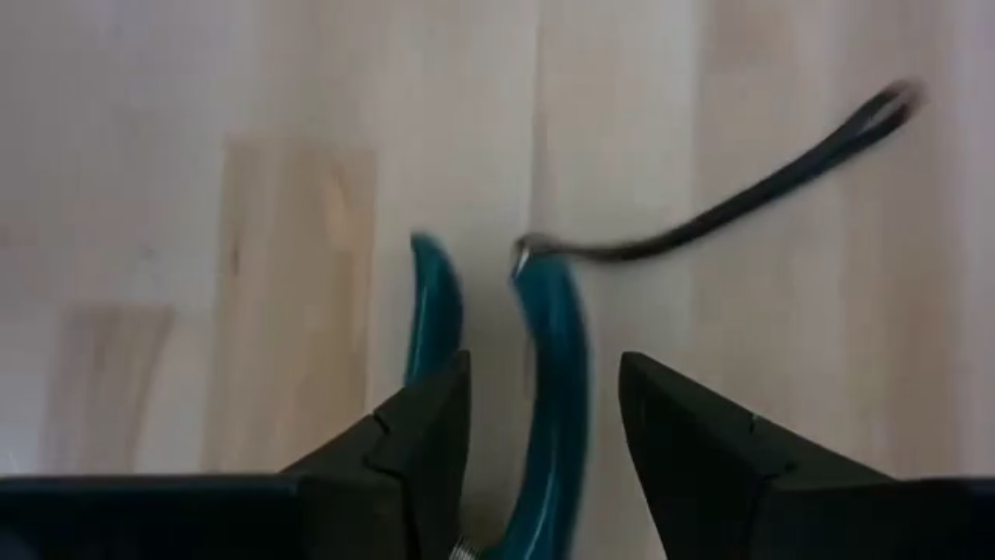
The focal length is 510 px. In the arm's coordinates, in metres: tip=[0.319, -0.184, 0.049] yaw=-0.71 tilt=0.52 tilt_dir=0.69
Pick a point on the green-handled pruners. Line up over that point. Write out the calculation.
Green-handled pruners: pixel (563, 374)
Spot straight below the gripper: (536, 372)
Gap right in the picture ≈ 0.006 m
Gap up in the picture ≈ 0.000 m
Picture right, in the arm's axes = (cos(yaw), sin(yaw)) = (cos(-0.71), sin(-0.71)) = (0.758, -0.652)
Picture up, in the arm's axes = (-sin(yaw), cos(yaw)) = (0.652, 0.758)
Move = gap right * picture right + gap up * picture up = 0.006 * (0.758, -0.652) + 0.000 * (0.652, 0.758) = (0.005, -0.004) m
Goal = tip + move = (0.319, -0.184) + (0.005, -0.004) = (0.324, -0.188) m
Length of the move = sqrt(0.005^2 + (-0.004)^2) = 0.006 m
Lined up before the move (within 0.02 m)? 0.006 < 0.02, so yes
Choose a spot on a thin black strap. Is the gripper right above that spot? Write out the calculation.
Thin black strap: pixel (731, 210)
Spot straight below the gripper: (536, 372)
Gap right in the picture ≈ 0.057 m
Gap up in the picture ≈ 0.045 m
Picture right, in the arm's axes = (cos(yaw), sin(yaw)) = (cos(-0.71), sin(-0.71)) = (0.758, -0.652)
Picture up, in the arm's axes = (-sin(yaw), cos(yaw)) = (0.652, 0.758)
Move = gap right * picture right + gap up * picture up = 0.057 * (0.758, -0.652) + 0.045 * (0.652, 0.758) = (0.073, -0.003) m
Goal = tip + move = (0.319, -0.184) + (0.073, -0.003) = (0.392, -0.187) m
Length of the move = sqrt(0.073^2 + (-0.003)^2) = 0.073 m
Lined up (within 0.02 m)? 0.073 >= 0.02, so no
